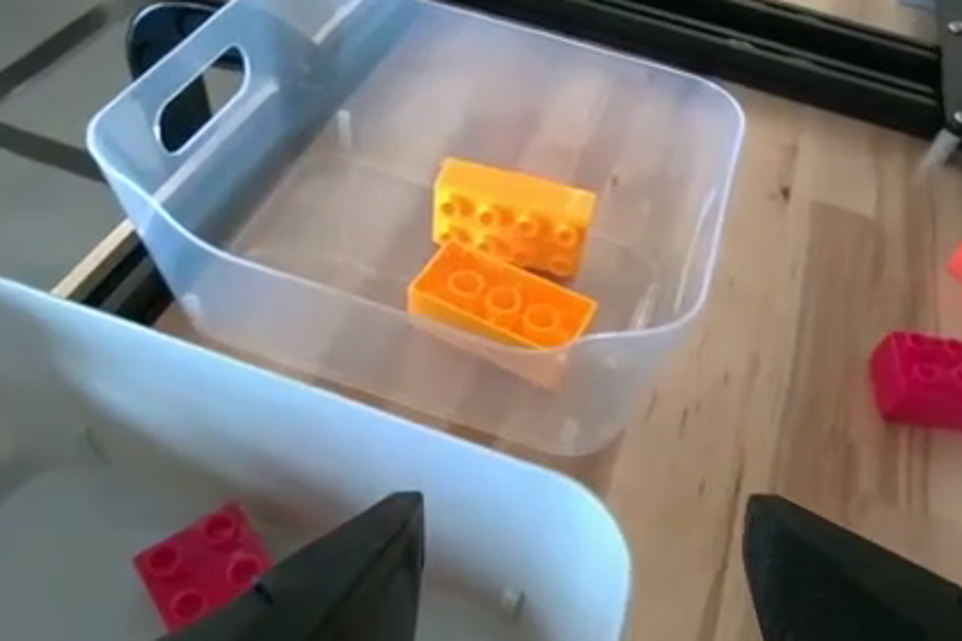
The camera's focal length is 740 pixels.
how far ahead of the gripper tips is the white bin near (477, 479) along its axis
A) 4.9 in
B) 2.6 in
B
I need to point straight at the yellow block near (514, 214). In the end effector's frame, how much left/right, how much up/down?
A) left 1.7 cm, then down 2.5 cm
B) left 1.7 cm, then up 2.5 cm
B
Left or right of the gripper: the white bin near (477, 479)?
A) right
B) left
B
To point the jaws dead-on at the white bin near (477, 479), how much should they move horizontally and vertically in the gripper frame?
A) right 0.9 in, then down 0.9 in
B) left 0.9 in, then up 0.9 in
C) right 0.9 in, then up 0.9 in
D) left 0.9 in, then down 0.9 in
D
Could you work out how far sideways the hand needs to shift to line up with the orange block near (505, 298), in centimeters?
Left 2.0 cm.
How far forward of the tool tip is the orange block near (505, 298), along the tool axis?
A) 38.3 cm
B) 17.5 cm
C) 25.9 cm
B
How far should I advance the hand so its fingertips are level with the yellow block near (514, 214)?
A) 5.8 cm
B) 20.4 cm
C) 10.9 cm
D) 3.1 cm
B
